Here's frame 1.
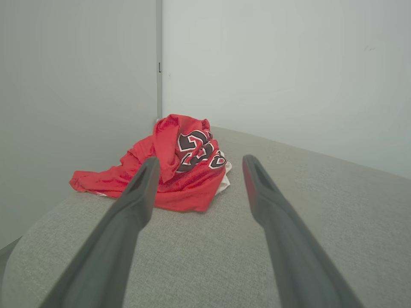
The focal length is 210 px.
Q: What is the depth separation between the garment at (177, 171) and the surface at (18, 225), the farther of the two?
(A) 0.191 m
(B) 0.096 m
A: A
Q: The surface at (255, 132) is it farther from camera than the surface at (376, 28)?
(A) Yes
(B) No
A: A
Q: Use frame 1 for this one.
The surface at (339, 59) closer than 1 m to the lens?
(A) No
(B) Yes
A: B
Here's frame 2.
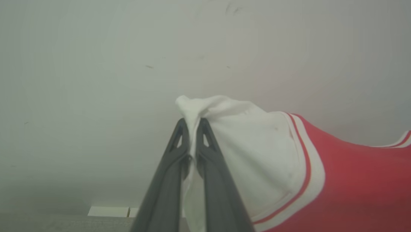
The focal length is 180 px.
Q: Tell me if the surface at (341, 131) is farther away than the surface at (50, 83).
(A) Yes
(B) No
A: A
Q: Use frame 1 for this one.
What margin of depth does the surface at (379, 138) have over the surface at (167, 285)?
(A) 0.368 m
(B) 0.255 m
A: A
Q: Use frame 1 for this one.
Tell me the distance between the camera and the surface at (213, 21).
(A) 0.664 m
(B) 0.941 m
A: A
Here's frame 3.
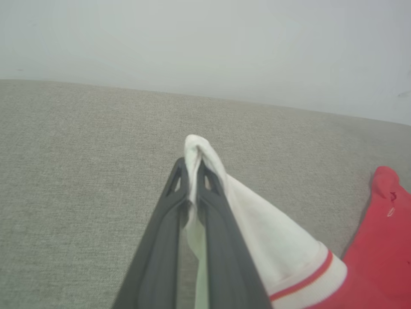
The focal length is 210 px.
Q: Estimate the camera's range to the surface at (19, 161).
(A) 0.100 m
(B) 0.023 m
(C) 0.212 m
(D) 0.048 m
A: C
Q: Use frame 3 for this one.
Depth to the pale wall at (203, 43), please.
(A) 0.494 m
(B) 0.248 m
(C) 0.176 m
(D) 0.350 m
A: A
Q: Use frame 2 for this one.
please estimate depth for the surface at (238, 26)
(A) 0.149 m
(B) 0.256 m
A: B
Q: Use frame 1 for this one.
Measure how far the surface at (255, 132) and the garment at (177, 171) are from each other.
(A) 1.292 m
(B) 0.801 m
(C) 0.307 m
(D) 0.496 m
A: D
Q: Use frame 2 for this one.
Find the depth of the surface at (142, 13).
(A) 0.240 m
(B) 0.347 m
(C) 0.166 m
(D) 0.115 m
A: A
